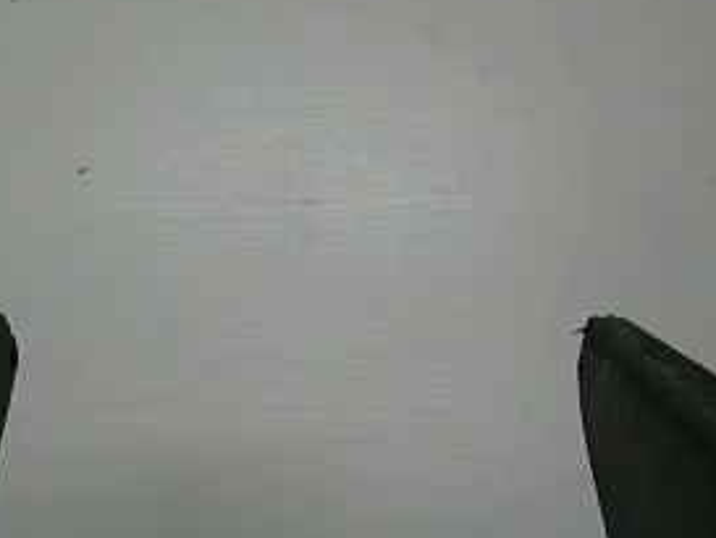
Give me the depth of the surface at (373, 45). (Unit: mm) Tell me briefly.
The surface at (373, 45) lies at roughly 524mm from the camera.
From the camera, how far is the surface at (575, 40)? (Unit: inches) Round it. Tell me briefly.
From the viewpoint of this photo, the surface at (575, 40) is 21in away.
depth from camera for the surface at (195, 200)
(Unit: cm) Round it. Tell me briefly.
The distance from the camera to the surface at (195, 200) is 50cm.
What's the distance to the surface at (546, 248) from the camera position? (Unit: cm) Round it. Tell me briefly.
The surface at (546, 248) lies at roughly 52cm from the camera.
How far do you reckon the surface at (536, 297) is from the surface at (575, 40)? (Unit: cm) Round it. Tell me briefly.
Measured point to point, the surface at (536, 297) and the surface at (575, 40) are 14cm apart.
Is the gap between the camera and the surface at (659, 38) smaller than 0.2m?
No
